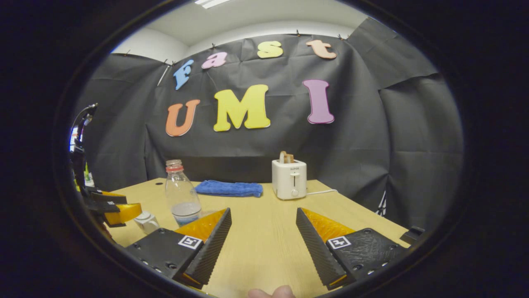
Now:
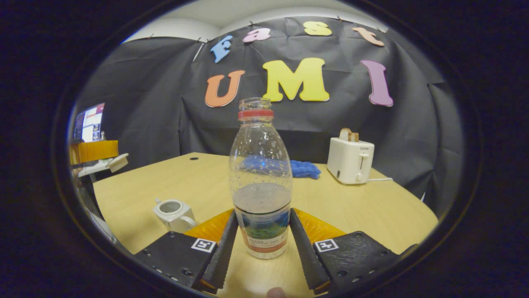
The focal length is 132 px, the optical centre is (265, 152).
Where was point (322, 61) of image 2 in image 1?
[266, 87]
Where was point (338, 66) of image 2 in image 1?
[281, 90]
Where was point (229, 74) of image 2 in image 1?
[187, 103]
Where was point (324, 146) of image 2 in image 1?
[268, 167]
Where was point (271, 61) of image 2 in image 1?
[221, 91]
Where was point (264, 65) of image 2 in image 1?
[216, 95]
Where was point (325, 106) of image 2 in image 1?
[268, 131]
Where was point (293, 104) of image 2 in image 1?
[239, 132]
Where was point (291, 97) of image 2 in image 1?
[237, 126]
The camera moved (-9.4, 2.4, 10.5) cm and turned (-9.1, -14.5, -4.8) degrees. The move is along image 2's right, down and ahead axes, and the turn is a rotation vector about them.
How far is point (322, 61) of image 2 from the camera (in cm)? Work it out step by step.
In image 1: (266, 87)
Lens distortion: too large to triangulate
Depth by eye ~ 51.4 cm
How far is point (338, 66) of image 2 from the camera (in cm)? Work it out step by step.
In image 1: (281, 90)
Lens distortion: too large to triangulate
Depth by eye ~ 48.1 cm
